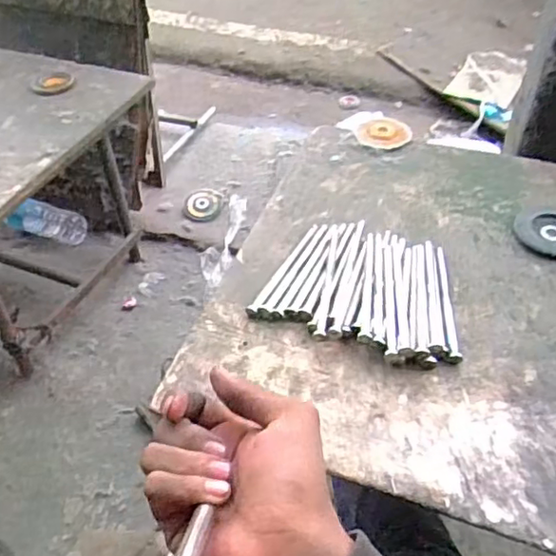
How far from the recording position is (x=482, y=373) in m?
0.675

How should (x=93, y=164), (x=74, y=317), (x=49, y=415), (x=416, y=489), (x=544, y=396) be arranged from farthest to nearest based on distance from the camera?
1. (x=93, y=164)
2. (x=74, y=317)
3. (x=49, y=415)
4. (x=544, y=396)
5. (x=416, y=489)

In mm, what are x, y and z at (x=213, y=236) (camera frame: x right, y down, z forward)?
(-147, -95, 1397)

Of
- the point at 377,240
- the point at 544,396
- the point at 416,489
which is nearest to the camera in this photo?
the point at 416,489

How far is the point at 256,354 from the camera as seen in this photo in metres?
0.695

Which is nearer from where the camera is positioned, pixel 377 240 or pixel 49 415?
pixel 377 240

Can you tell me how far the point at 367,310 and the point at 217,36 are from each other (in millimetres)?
1820

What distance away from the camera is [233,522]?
0.986 feet

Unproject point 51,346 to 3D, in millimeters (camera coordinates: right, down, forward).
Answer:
(-448, 136, 1217)

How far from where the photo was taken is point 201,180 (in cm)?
155.1

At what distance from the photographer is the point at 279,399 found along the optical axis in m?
0.327

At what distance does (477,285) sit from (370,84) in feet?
4.725

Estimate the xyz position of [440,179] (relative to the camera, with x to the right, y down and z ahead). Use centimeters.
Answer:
(23.6, -14.3, 89.7)

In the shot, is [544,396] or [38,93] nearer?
[544,396]

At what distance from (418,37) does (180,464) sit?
214.9 centimetres

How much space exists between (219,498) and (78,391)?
0.950 m

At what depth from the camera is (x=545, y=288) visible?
75.6 cm

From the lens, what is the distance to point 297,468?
0.301 meters

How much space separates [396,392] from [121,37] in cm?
98.5

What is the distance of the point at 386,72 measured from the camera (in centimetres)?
205.5

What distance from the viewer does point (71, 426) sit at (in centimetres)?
111.8

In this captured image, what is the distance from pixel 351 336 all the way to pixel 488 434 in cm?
17.5
